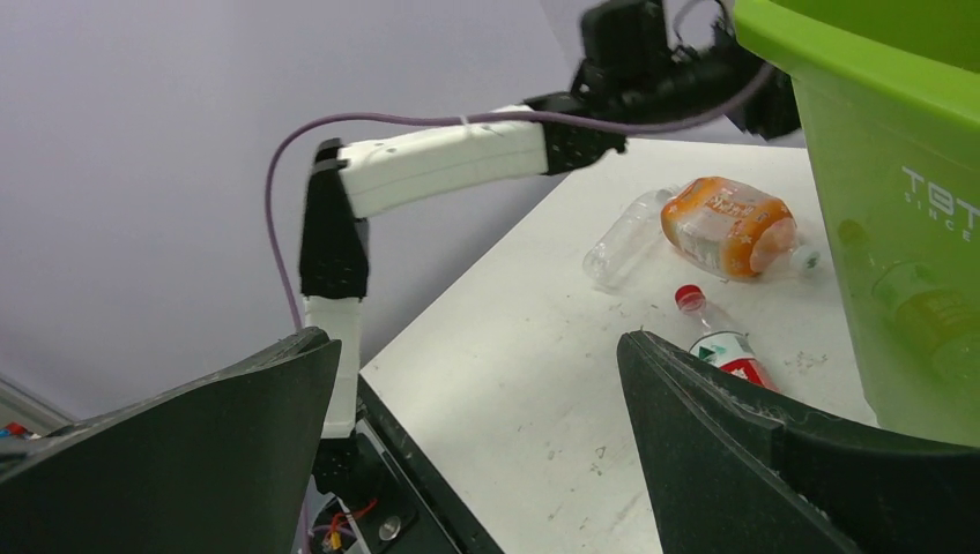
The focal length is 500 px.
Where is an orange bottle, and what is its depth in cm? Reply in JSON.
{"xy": [729, 224], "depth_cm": 61.6}
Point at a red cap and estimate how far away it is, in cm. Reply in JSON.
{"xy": [689, 297], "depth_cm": 60.4}
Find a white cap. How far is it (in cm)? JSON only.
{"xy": [804, 259], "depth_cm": 55.9}
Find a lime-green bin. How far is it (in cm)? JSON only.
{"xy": [880, 57], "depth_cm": 18.5}
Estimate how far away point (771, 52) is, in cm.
25.0
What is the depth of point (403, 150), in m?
0.43
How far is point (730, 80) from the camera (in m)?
0.43
